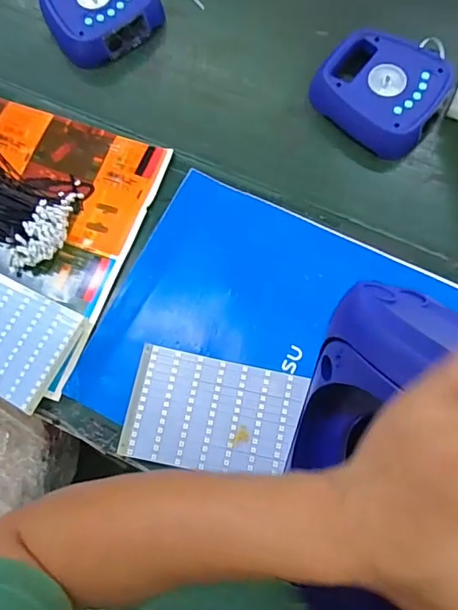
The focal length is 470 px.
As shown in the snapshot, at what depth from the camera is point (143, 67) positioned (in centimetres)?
71.4

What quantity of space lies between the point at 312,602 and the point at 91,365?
0.361 metres

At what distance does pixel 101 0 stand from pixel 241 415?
2.151 feet

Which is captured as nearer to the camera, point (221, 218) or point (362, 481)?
point (362, 481)

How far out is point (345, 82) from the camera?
2.111 ft

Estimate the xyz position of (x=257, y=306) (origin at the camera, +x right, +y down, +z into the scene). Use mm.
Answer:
(36, 2, 594)

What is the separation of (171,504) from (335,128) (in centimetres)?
58.3

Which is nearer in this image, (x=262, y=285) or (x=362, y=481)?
(x=362, y=481)

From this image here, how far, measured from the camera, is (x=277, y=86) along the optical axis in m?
0.694

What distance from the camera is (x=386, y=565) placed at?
0.208 meters

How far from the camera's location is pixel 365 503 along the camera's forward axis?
0.219 meters

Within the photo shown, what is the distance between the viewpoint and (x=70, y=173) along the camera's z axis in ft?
2.159

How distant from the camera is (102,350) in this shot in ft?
1.917

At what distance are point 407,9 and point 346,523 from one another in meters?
0.728

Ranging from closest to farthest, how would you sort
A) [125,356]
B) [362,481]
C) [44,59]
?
[362,481]
[125,356]
[44,59]

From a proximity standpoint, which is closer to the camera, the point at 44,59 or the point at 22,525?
the point at 22,525

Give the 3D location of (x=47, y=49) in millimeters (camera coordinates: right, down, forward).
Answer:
(-272, -383, 715)

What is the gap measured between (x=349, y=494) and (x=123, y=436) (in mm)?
369

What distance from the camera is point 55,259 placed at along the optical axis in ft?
2.074

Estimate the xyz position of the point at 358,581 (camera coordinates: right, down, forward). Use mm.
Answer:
(60, 128, 217)

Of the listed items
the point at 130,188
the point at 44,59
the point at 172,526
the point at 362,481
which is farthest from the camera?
the point at 44,59

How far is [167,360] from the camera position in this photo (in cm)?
57.3

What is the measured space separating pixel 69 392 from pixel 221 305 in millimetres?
213
